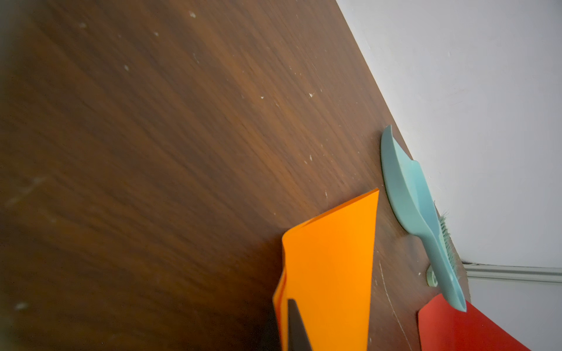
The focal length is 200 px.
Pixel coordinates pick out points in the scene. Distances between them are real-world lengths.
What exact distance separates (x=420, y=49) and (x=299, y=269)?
341mm

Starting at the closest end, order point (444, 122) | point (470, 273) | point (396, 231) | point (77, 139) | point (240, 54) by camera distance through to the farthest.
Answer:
point (77, 139), point (240, 54), point (396, 231), point (444, 122), point (470, 273)

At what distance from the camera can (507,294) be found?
52.6cm

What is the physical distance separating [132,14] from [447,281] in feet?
1.03

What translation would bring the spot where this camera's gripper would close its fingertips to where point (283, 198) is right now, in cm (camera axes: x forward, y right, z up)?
(2.2, 0.1, 4.6)

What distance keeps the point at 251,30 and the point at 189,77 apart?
0.213 feet

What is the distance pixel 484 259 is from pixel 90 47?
82.7 cm

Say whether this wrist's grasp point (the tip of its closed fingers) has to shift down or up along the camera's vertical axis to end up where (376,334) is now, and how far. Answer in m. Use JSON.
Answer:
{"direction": "down", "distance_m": 0.060}

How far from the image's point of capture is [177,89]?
0.09 meters

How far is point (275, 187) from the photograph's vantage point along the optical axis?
0.11 metres

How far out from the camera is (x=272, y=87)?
13.1 cm

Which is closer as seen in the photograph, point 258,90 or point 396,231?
point 258,90

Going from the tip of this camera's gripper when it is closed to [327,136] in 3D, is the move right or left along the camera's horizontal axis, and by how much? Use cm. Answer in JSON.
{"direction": "right", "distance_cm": 3.9}

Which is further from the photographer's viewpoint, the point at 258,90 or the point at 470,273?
the point at 470,273

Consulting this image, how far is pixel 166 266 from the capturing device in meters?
0.07

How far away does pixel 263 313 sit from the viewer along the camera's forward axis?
9.4 cm

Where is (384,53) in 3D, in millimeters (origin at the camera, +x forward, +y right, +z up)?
(297, 156, 194)

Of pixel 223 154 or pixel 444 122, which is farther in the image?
pixel 444 122

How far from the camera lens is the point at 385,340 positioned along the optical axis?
0.554 feet

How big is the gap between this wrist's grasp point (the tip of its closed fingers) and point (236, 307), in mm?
23

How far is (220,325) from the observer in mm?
79

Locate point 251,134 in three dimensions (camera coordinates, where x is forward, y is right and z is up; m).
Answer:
(0.110, -0.017, 0.029)

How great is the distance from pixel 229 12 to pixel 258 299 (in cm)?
15.0

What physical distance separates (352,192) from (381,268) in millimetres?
76

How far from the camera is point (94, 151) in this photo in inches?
2.50

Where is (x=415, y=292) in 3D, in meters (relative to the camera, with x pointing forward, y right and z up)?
(0.244, 0.167, -0.118)

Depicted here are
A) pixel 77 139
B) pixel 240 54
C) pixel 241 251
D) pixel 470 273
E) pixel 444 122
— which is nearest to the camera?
pixel 77 139
